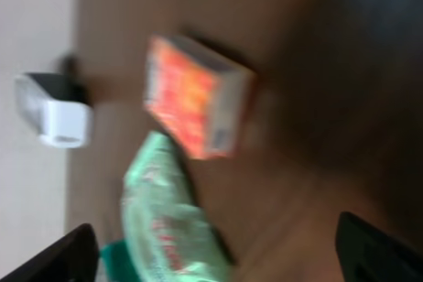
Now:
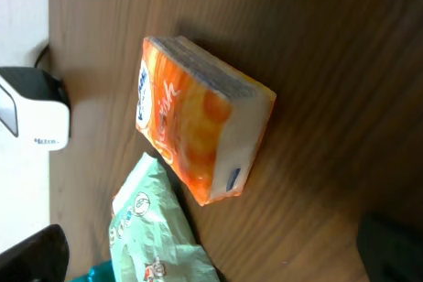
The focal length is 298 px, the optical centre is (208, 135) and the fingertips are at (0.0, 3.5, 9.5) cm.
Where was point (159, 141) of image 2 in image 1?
[165, 113]
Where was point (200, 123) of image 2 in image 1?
[196, 92]
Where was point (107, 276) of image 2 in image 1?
[120, 251]
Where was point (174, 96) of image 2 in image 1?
[176, 75]
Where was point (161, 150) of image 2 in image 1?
[167, 120]
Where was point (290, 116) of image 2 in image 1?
[265, 88]
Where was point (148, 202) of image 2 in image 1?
[155, 170]
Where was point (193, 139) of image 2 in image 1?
[190, 105]
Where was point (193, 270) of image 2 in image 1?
[191, 225]
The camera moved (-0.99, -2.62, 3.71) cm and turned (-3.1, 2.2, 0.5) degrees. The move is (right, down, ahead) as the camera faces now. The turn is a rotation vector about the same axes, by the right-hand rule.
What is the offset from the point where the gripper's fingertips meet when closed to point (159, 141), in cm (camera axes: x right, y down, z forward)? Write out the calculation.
In image 1: (165, 113)
Lens distortion: small
Corrected for the turn = (165, 113) rotated by (3.1, -2.2, -0.5) degrees = (153, 97)
Disparity in y = 97 - 141 = -44 px
Pixels from centre = 97 - 135 = -38 px
Depth = (focal length · move down - pixels from centre · move ahead) / disparity = (298 · (-2.62) - (-38) · 3.71) / (-44) = (-780.76 - (-140.98)) / (-44) = -639.78 / (-44) = 14.5 cm
Right of the camera = (x - centre x) · depth / focal length = (159 - 208) · 14.5 / 298 = -2.4 cm
Down from the camera = (y - centre y) · depth / focal length = (141 - 135) · 14.5 / 298 = 0.3 cm
From the fingertips = (right, down, depth) - fingertips = (-2.4, 0.3, 14.5) - (0.0, 3.5, 9.5) = (-2.4, -3.2, 5.0) cm
Between the fingers? no
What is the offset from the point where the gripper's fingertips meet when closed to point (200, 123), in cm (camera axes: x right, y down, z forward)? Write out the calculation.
In image 1: (196, 92)
Lens distortion: small
Corrected for the turn = (196, 92) rotated by (3.1, -2.2, -0.5) degrees = (184, 75)
Disparity in y = 75 - 123 = -48 px
Pixels from centre = 75 - 135 = -60 px
Depth = (focal length · move down - pixels from centre · move ahead) / disparity = (298 · (-2.62) - (-60) · 3.71) / (-48) = (-780.76 - (-222.6)) / (-48) = -558.16 / (-48) = 11.6 cm
Right of the camera = (x - centre x) · depth / focal length = (200 - 208) · 11.6 / 298 = -0.3 cm
Down from the camera = (y - centre y) · depth / focal length = (123 - 135) · 11.6 / 298 = -0.5 cm
From the fingertips = (right, down, depth) - fingertips = (-0.3, -0.5, 11.6) - (0.0, 3.5, 9.5) = (-0.3, -4.0, 2.1) cm
Between the fingers? no
